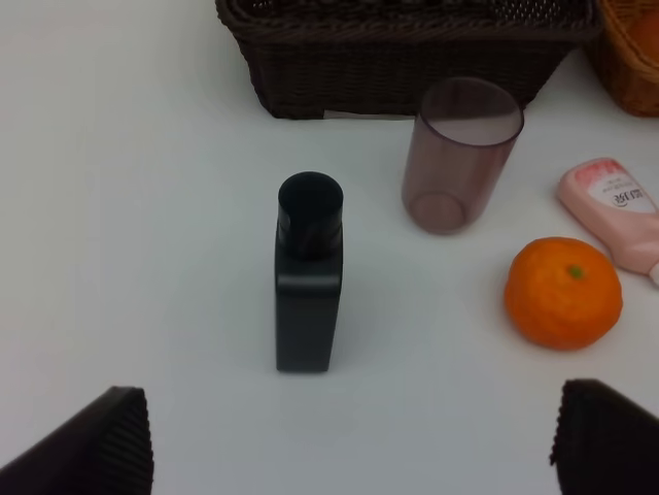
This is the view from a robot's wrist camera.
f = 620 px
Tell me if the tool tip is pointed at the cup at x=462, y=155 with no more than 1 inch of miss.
No.
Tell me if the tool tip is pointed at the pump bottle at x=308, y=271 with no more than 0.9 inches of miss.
No.
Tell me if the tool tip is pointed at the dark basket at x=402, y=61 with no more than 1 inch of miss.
No.
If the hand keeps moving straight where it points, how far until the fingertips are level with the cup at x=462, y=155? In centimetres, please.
Approximately 27.6 centimetres.
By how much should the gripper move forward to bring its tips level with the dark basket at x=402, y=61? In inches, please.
Approximately 15.4 inches.
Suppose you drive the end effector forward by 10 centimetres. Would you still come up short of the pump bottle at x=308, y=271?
Yes.
